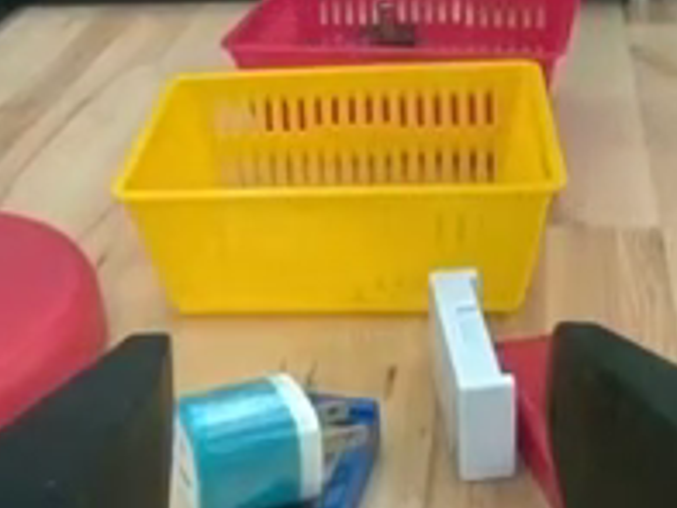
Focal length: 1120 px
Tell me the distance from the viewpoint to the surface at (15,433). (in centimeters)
approx. 8.1 cm

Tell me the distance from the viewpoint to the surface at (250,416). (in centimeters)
approx. 29.4 cm

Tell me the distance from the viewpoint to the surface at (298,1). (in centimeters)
approx. 59.5 cm

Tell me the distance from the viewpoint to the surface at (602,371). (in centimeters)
approx. 9.5 cm

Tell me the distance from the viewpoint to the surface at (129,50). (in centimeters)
approx. 68.1 cm

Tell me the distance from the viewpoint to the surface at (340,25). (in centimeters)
approx. 59.9 cm

